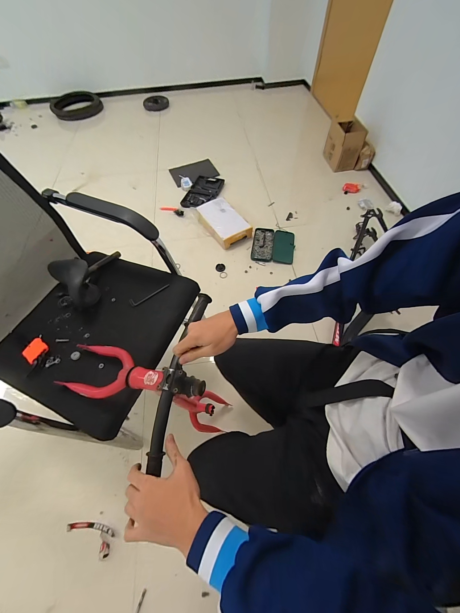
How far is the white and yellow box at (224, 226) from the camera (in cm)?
148.8
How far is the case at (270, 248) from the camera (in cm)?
141.7
